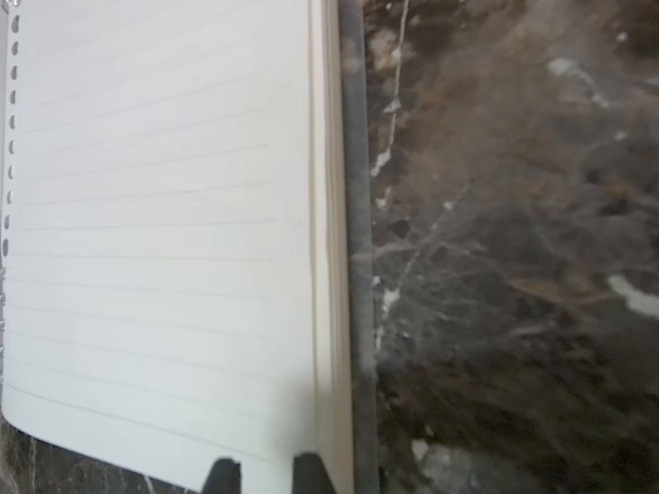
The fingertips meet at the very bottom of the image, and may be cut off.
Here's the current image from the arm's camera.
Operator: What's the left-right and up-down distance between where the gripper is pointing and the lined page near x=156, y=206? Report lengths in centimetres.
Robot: 3.5 to the left, 2.7 up
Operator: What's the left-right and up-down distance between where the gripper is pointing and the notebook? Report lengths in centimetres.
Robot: 10.6 to the left, 0.6 up
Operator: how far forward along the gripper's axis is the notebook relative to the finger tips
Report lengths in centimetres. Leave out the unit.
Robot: 11.3
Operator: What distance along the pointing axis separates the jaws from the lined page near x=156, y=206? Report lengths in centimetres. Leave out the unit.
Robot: 6.5
